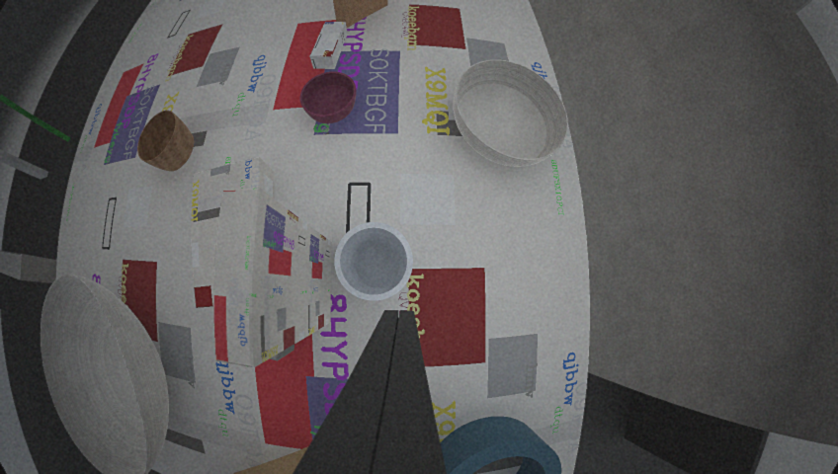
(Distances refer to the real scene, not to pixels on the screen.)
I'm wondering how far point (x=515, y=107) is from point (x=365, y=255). 0.204 m
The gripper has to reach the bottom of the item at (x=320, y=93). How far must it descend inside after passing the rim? 0.015 m
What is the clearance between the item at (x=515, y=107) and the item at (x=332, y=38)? 0.123 m
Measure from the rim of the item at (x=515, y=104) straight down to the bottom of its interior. 0.030 m
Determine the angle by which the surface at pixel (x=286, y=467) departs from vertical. 0 degrees
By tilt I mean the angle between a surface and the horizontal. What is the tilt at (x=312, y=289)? 90 degrees
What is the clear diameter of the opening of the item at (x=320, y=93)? 0.048 m
